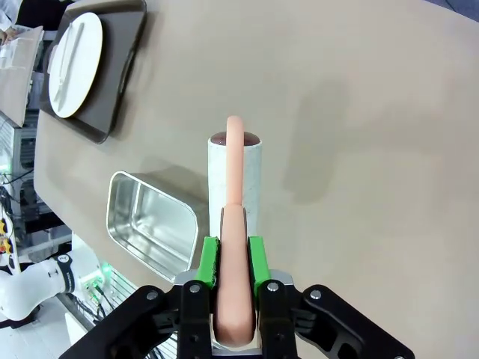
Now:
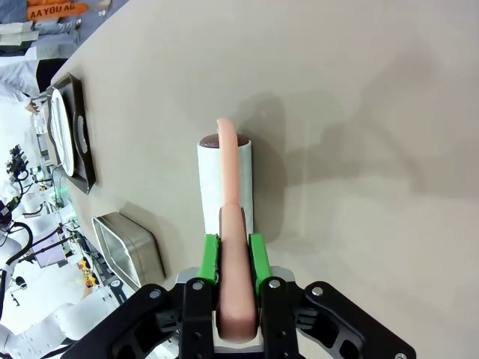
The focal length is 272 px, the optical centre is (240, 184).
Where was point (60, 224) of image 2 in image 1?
out of view
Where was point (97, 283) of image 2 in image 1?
[11, 251]
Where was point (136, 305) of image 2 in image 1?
on the gripper
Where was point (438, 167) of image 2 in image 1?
out of view
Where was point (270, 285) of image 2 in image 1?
on the gripper
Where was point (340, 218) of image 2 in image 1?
[454, 215]
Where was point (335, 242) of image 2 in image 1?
[444, 232]
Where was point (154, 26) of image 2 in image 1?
[330, 14]
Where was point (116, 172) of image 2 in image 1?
[174, 128]
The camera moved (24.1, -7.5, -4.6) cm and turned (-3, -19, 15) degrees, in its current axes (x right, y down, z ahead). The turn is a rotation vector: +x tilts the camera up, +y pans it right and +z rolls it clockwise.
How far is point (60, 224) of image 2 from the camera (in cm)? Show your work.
In image 1: out of view, so can't triangulate
Estimated depth ≈ 163.9 cm
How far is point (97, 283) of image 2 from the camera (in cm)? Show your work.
In image 1: (11, 251)
Lens distortion: too large to triangulate
Estimated depth ≈ 185.6 cm
